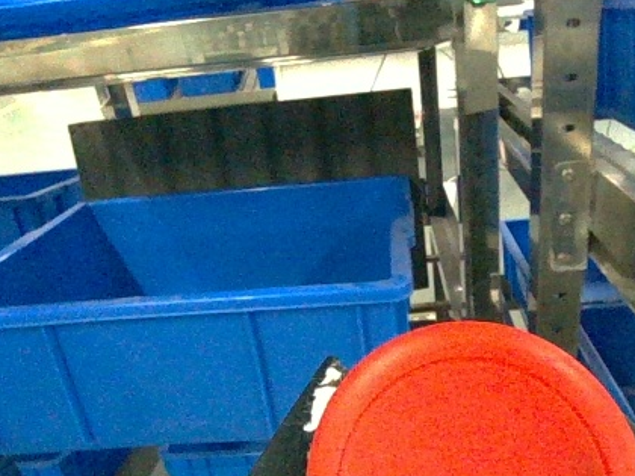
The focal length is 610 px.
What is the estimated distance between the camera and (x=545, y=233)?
650 mm

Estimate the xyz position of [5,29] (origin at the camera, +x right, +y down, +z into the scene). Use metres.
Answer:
(-0.265, -0.179, 0.557)

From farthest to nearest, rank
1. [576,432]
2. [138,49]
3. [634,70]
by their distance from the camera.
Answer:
[634,70]
[138,49]
[576,432]

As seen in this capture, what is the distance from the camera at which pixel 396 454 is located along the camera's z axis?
2.72 inches

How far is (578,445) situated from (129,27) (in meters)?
0.514

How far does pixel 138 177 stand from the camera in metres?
0.873

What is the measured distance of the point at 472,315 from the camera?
71.5cm

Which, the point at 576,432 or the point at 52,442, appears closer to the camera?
the point at 576,432

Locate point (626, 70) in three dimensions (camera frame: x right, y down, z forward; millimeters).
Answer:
(409, -224, 772)

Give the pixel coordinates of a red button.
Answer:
(477, 467)

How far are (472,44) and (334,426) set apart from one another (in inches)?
21.29

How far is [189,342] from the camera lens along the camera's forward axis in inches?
21.76

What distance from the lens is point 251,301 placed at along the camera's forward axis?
523mm

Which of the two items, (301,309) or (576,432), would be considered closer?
(576,432)

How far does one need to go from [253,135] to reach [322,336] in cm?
37.9

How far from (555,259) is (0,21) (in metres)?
0.578

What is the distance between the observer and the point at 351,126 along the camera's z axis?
0.808m

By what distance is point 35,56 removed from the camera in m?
0.523
